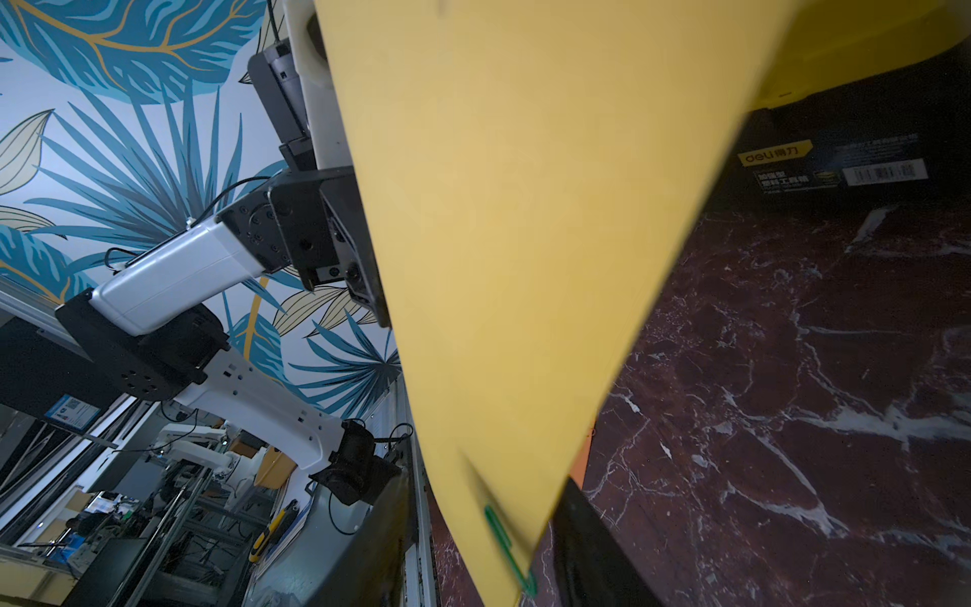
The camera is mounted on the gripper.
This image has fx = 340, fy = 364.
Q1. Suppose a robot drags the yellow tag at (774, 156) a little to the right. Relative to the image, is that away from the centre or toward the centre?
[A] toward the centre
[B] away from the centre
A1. B

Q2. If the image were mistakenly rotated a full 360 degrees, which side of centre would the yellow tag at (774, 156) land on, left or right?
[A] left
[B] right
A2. B

